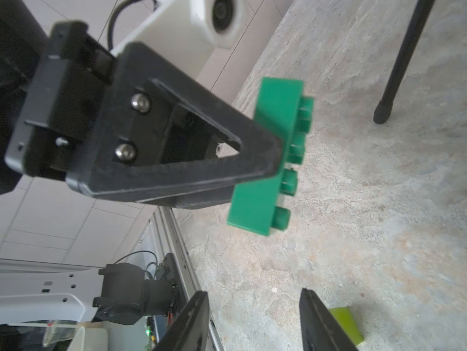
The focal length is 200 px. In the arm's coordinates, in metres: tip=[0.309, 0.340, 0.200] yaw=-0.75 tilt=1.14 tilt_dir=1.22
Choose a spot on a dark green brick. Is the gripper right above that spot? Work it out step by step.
Dark green brick: at (254, 206)
Spot straight below the gripper: (360, 305)
Error right in the image ≈ 0.022 m (measured parallel to the ground, though from here the point appears left of the landing spot)
Error up in the image ≈ 0.030 m
Image right, in the arm's axes = (cos(yaw), sin(yaw)) = (cos(-0.75), sin(-0.75)) = (0.732, -0.682)
Image up, in the arm's axes = (-sin(yaw), cos(yaw)) = (0.682, 0.732)
Move = error right × image right + error up × image up = 0.022 × (0.732, -0.682) + 0.030 × (0.682, 0.732) = (0.037, 0.007) m
Goal = tip + move = (0.309, 0.340) + (0.037, 0.007) = (0.346, 0.347) m
Distance to move = √(0.037² + 0.007²) = 0.038 m
Lined up (within 0.02 m)? 0.038 ≥ 0.02, so no
